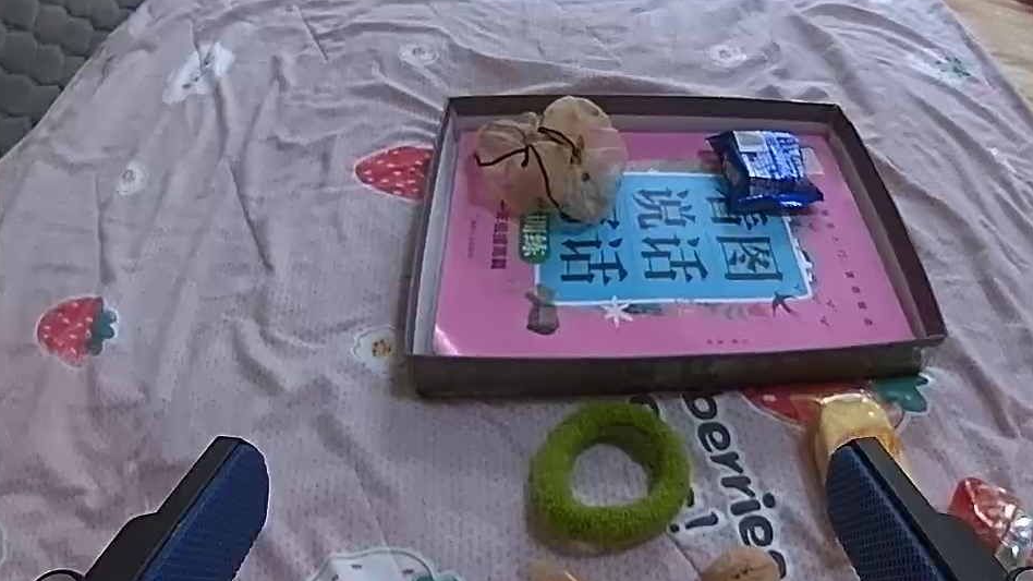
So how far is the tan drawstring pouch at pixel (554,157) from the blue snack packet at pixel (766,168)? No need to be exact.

They're about 14 cm apart.

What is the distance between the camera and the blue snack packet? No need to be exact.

It's about 44 cm away.

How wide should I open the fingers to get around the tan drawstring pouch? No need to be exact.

Looks like 10 cm.

